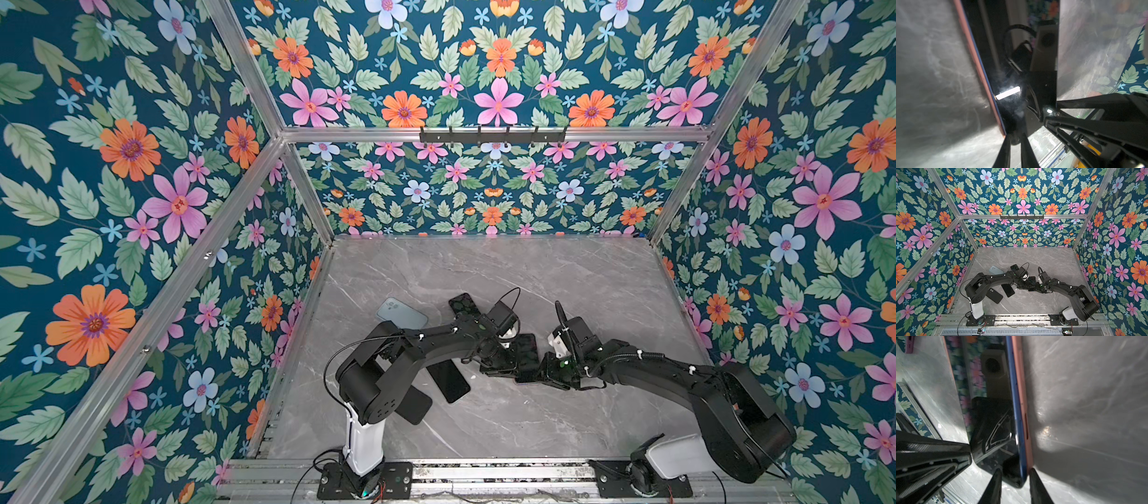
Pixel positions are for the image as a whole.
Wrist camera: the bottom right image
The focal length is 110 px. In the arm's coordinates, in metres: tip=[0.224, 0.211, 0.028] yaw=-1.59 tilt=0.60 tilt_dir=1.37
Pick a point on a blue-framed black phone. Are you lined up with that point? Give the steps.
Blue-framed black phone: at (992, 420)
Going straight down, the gripper lands at: (1013, 473)
Error right in the picture: about -0.025 m
Error up in the picture: about 0.042 m
Picture right, in the arm's axes = (cos(yaw), sin(yaw)) = (cos(-1.59), sin(-1.59)) = (-0.019, -1.000)
Picture up, in the arm's axes = (-sin(yaw), cos(yaw)) = (1.000, -0.019)
Move = error right * picture right + error up * picture up = -0.025 * (-0.019, -1.000) + 0.042 * (1.000, -0.019) = (0.042, 0.024) m
New position = tip + move = (0.224, 0.211) + (0.042, 0.024) = (0.266, 0.235) m
Distance to move = sqrt(0.042^2 + 0.024^2) = 0.048 m
Lined up (within 0.02 m)? 0.048 >= 0.02, so no
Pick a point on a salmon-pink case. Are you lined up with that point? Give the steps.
Salmon-pink case: at (1021, 387)
Going straight down, the gripper lands at: (1013, 473)
Error right in the picture: about 0.002 m
Error up in the picture: about 0.071 m
Picture right, in the arm's axes = (cos(yaw), sin(yaw)) = (cos(-1.59), sin(-1.59)) = (-0.019, -1.000)
Picture up, in the arm's axes = (-sin(yaw), cos(yaw)) = (1.000, -0.019)
Move = error right * picture right + error up * picture up = 0.002 * (-0.019, -1.000) + 0.071 * (1.000, -0.019) = (0.071, -0.003) m
New position = tip + move = (0.224, 0.211) + (0.071, -0.003) = (0.295, 0.208) m
Distance to move = sqrt(0.071^2 + (-0.003)^2) = 0.071 m
Lined up (within 0.02 m)? 0.071 >= 0.02, so no
